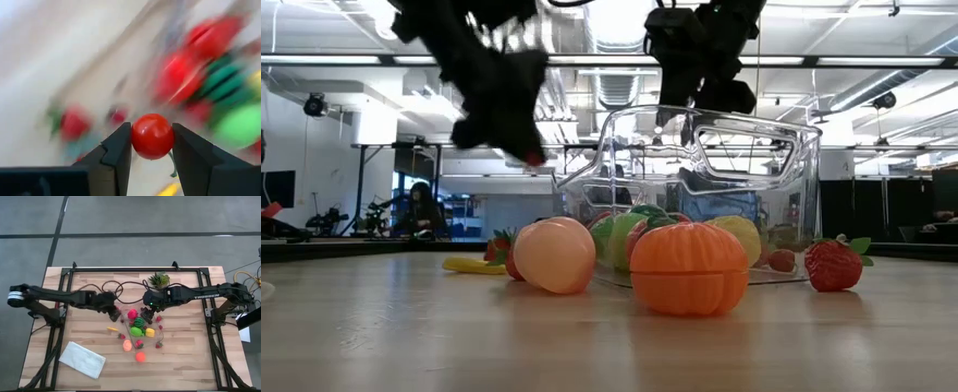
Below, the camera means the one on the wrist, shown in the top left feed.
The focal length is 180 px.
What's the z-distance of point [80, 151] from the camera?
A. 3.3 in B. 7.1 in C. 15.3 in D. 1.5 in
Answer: B. 7.1 in
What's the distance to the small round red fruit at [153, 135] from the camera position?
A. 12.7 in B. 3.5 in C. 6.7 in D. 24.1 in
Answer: B. 3.5 in
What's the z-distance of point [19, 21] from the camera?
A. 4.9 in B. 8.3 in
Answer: B. 8.3 in
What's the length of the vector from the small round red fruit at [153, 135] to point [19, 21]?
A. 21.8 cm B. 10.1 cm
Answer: A. 21.8 cm
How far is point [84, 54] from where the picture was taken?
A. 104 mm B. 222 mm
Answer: B. 222 mm
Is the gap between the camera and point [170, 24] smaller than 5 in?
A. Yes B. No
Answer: B. No
